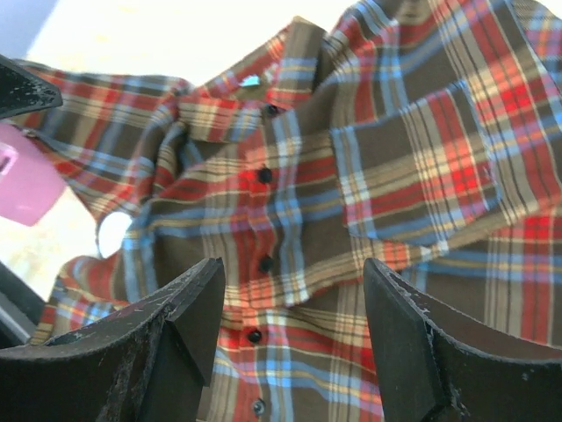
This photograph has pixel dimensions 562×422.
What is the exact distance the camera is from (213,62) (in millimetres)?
451

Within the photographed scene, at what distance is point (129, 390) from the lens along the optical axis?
6.9 cm

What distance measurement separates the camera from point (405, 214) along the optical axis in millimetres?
294

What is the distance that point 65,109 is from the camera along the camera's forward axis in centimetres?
53.0

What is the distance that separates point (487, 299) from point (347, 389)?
0.418ft

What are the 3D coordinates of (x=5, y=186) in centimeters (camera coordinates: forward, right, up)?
(44.8, -31.5, 2.8)

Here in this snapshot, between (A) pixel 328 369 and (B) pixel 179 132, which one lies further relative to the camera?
(B) pixel 179 132

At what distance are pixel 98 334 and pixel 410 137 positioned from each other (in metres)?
0.283

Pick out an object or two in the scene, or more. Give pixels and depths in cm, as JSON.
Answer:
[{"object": "chest pocket", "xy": [420, 166], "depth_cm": 29.9}]

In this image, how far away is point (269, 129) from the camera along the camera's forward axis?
319 mm

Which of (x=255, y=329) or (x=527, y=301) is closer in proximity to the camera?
(x=527, y=301)

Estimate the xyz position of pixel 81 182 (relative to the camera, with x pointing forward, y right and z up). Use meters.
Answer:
(0.470, -0.241, 0.035)

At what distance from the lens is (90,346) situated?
67mm

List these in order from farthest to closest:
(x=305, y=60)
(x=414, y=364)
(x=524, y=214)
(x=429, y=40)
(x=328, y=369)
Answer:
(x=305, y=60) > (x=429, y=40) > (x=328, y=369) > (x=524, y=214) > (x=414, y=364)

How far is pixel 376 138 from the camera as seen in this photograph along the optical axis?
31.8 cm

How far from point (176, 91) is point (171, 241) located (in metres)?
0.233

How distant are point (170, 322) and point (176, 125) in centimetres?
34.5

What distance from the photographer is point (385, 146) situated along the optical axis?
1.026ft
